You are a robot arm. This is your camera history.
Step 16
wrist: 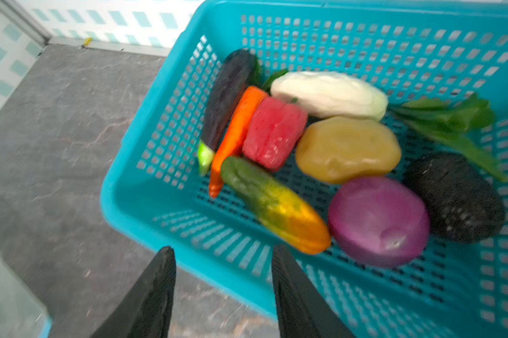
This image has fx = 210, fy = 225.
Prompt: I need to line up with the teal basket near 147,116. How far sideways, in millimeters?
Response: left: 72

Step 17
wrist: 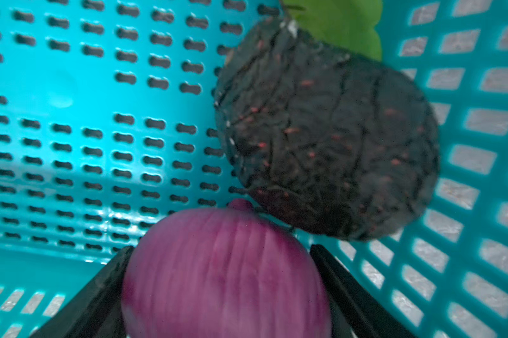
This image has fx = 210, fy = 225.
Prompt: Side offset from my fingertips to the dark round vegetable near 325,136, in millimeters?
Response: right: 27

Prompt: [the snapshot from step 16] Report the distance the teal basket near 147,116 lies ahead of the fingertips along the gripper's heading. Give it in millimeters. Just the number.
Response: 137

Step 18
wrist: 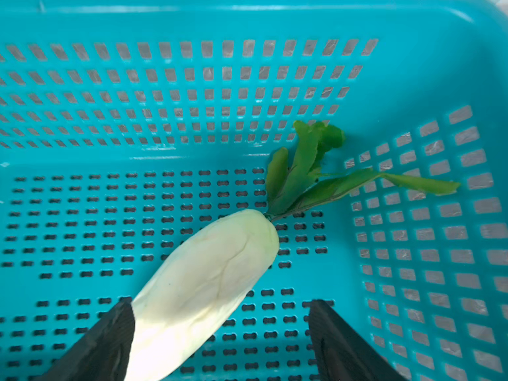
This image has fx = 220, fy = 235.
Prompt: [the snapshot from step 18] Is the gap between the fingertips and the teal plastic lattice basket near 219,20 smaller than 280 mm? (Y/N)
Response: Y

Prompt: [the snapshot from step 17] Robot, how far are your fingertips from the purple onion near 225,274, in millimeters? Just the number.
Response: 37

